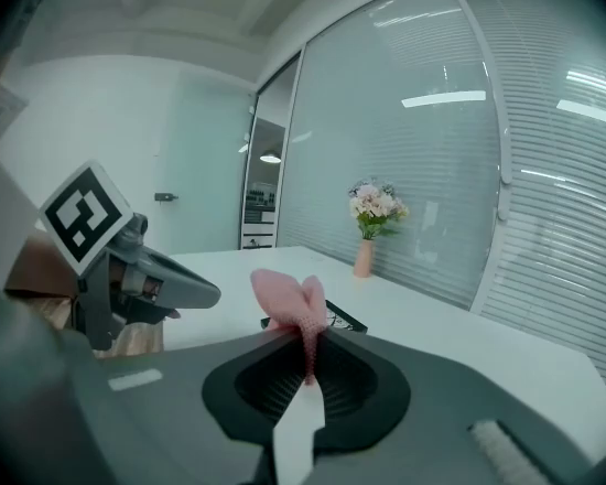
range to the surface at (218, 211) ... 1.7 m
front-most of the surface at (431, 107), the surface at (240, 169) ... The surface at (431, 107)
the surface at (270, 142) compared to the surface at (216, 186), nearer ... The surface at (216, 186)
